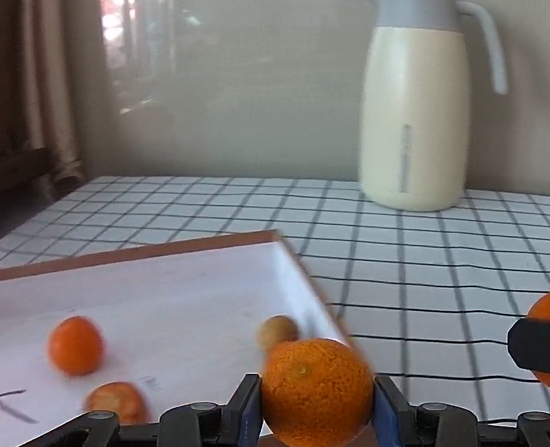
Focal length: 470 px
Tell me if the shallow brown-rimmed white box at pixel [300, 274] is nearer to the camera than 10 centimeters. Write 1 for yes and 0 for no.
0
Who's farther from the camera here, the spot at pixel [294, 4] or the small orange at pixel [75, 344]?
the spot at pixel [294, 4]
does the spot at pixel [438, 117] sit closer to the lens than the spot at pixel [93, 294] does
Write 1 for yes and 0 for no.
0
